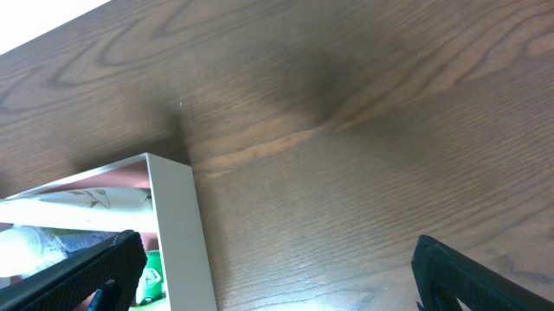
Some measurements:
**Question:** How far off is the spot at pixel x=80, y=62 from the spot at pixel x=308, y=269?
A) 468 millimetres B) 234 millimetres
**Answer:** A) 468 millimetres

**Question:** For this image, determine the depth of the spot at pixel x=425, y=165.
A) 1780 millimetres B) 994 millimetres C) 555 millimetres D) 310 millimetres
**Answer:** D) 310 millimetres

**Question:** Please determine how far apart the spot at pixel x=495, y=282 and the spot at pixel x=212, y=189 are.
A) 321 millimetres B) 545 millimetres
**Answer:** A) 321 millimetres

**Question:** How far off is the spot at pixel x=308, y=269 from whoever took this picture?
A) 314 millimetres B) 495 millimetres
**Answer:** A) 314 millimetres

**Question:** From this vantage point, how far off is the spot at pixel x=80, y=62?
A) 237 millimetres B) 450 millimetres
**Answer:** B) 450 millimetres

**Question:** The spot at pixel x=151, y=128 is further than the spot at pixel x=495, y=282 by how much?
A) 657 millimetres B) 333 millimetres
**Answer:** B) 333 millimetres

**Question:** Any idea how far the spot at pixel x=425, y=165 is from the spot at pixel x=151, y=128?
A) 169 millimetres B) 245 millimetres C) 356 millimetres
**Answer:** C) 356 millimetres

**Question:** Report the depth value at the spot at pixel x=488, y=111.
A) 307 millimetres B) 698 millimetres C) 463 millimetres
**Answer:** A) 307 millimetres

